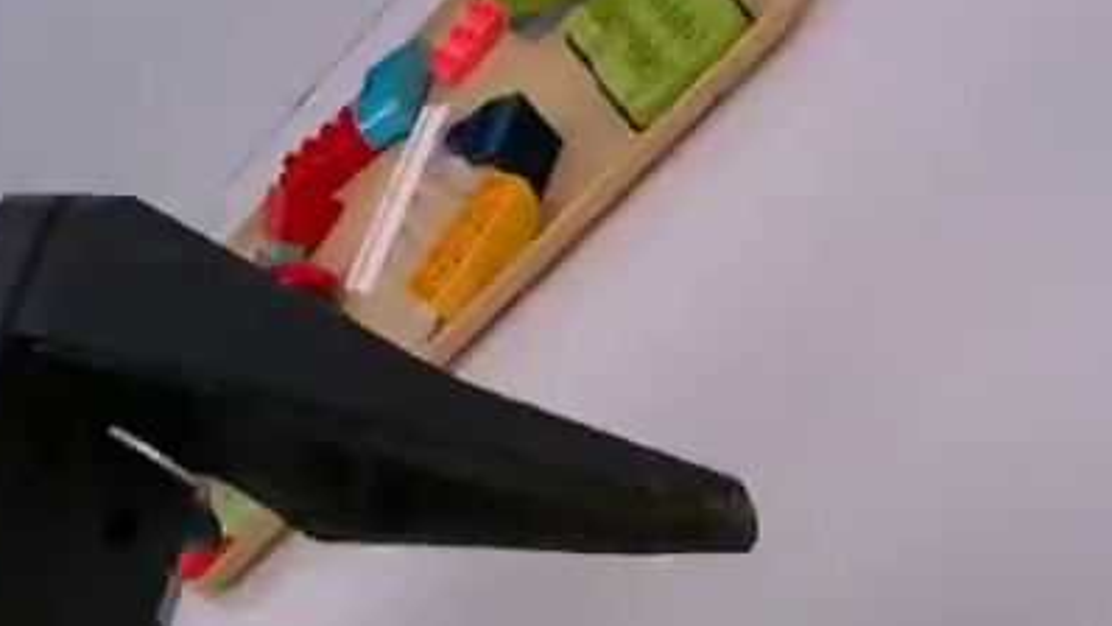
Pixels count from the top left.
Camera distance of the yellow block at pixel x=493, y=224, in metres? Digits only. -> 0.430
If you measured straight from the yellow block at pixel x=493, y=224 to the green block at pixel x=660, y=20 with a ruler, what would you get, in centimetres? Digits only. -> 10.3
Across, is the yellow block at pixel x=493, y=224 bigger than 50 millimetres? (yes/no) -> No
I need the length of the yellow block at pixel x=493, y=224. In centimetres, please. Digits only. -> 6.1
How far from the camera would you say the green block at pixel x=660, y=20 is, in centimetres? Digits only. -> 42.8
